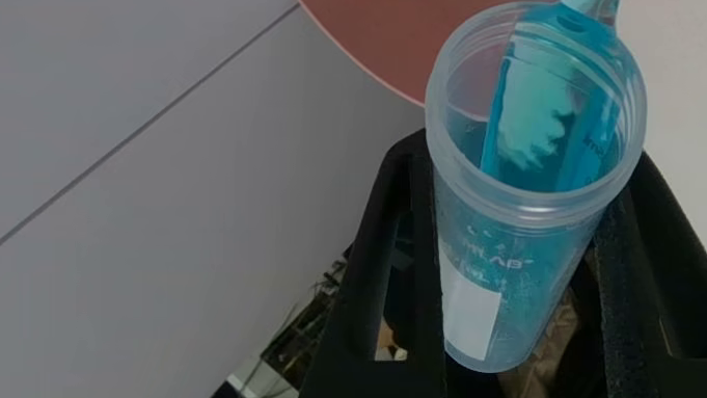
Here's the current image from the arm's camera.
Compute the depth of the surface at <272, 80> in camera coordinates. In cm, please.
Depth: 47.0 cm.
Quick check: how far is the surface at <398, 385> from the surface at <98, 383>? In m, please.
Approximately 0.490 m.
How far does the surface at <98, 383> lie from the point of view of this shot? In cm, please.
About 51.9 cm from the camera.
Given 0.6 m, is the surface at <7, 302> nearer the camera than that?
Yes.
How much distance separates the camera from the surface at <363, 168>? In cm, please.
67.5 cm, roughly.
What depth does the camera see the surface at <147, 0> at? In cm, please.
35.1 cm.
